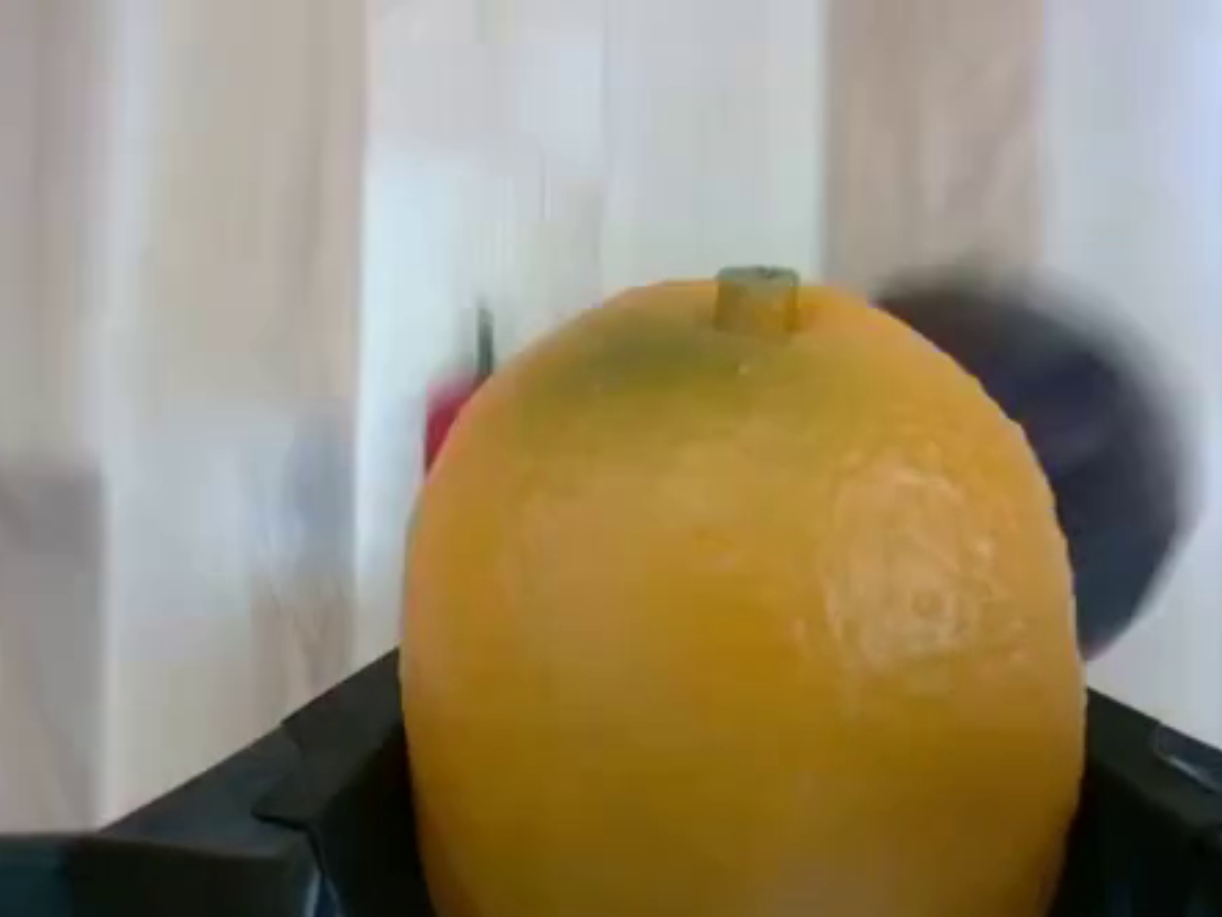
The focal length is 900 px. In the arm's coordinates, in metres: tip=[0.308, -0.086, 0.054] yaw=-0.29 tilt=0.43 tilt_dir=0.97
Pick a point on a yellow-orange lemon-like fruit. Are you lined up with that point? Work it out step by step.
Yellow-orange lemon-like fruit: at (741, 634)
Spot straight below the gripper: (694, 660)
Gap right in the picture ≈ -0.010 m, after correcting for the viewing angle (in raw pixels, the point is right of the landing spot)
Gap up in the picture ≈ 0.008 m
Picture right, in the arm's axes = (cos(yaw), sin(yaw)) = (cos(-0.29), sin(-0.29)) = (0.958, -0.286)
Picture up, in the arm's axes = (-sin(yaw), cos(yaw)) = (0.286, 0.958)
Move = gap right × picture right + gap up × picture up = -0.010 × (0.958, -0.286) + 0.008 × (0.286, 0.958) = (-0.007, 0.011) m
New position = tip + move = (0.308, -0.086) + (-0.007, 0.011) = (0.301, -0.075) m
Length of the move = √((-0.007)² + 0.011²) = 0.013 m
Lined up (within 0.02 m)? 0.013 < 0.02, so yes
